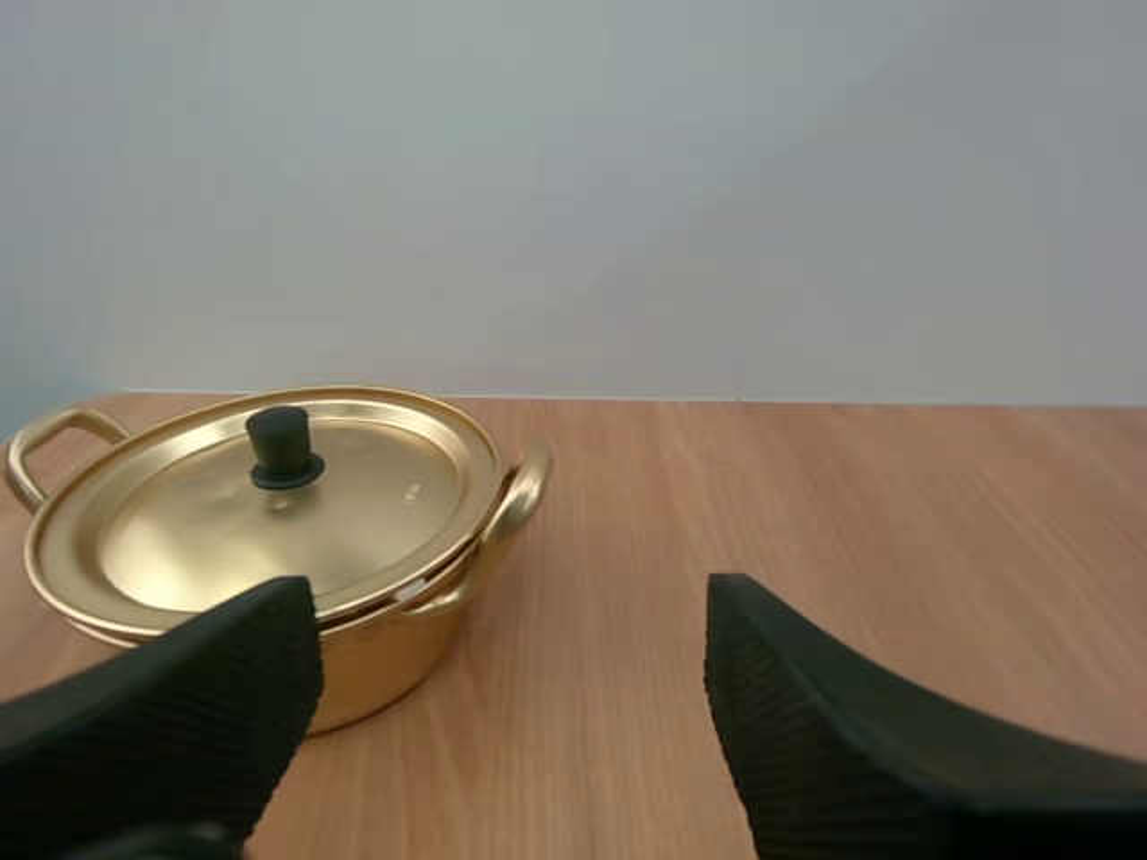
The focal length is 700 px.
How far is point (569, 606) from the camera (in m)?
0.324
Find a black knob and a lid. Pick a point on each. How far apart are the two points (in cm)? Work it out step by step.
Black knob: pixel (280, 447), depth ≈ 26.1 cm
Lid: pixel (368, 491), depth ≈ 26.8 cm
Offset across the image ≈ 3.6 cm
Depth offset = 26.8 − 26.1 = 0.7 cm
Total distance = √(offset across the image² + depth offset²) = √(3.6² + 0.7²) = 3.7 cm
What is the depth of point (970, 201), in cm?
43.8
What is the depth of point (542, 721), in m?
0.269
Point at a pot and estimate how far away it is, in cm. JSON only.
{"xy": [379, 651], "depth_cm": 24.2}
